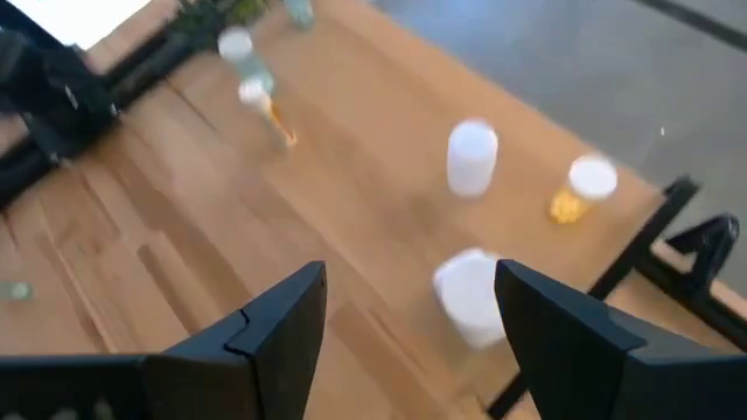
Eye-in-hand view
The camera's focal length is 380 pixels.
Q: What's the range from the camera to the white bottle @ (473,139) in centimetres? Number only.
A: 25
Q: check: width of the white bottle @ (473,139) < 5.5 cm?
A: yep
